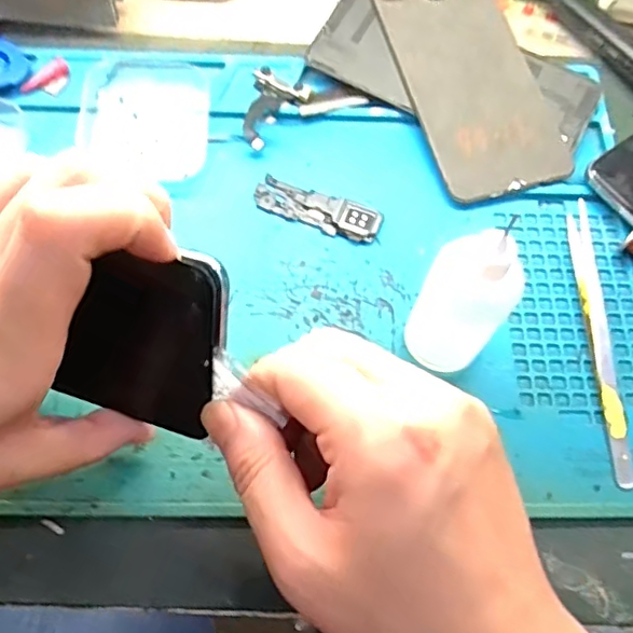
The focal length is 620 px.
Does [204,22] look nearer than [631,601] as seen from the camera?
No

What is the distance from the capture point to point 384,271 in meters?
0.300

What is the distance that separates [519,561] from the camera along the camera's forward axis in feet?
0.604

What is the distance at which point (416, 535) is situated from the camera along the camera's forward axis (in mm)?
167

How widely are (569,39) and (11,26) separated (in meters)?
0.323

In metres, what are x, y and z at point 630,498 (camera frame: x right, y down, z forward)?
(0.131, 0.076, 0.258)

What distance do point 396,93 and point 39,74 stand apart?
0.189 meters

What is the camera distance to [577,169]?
327 mm

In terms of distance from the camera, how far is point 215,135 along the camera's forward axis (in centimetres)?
32.3

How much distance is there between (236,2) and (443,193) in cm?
17.9

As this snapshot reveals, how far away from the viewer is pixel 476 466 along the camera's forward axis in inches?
7.06

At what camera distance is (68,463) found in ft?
0.704

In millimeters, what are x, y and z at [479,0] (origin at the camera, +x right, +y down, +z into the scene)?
(91, -177, 355)

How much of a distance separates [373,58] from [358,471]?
9.91 inches

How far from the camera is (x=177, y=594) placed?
23.7 centimetres

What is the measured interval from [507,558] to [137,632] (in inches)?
12.72

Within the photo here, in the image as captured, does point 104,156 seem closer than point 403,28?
Yes

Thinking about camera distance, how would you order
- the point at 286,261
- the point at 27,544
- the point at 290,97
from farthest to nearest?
the point at 290,97 > the point at 286,261 > the point at 27,544

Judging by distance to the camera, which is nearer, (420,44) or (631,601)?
(631,601)

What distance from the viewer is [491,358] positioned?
0.926 ft

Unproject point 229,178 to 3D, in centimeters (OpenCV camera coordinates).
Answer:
(-4.4, -7.0, 31.5)

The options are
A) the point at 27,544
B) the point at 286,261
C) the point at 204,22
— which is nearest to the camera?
the point at 27,544

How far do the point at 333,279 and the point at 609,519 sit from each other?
0.158 meters
